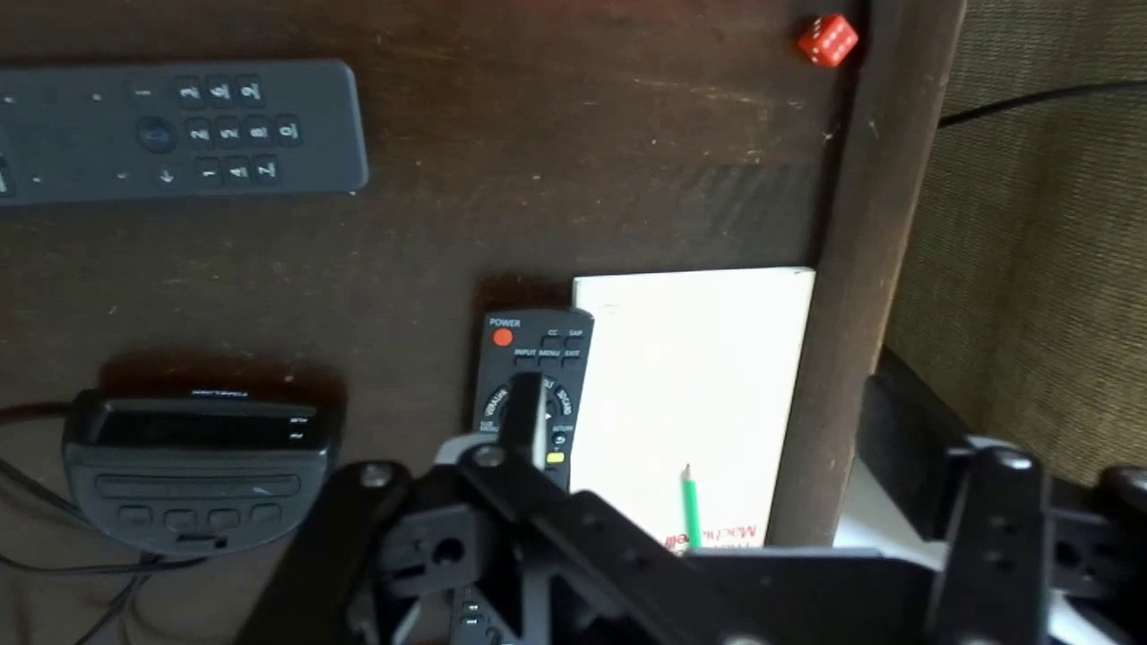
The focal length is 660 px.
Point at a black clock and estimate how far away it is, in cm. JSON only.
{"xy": [202, 466], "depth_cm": 25.2}
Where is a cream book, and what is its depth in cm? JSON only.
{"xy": [690, 376], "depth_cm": 34.0}
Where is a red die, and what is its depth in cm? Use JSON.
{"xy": [830, 40], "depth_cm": 27.5}
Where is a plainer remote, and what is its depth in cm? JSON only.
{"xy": [268, 134], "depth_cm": 22.6}
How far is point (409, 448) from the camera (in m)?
0.323
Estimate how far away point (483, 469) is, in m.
0.113
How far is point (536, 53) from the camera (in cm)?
26.1
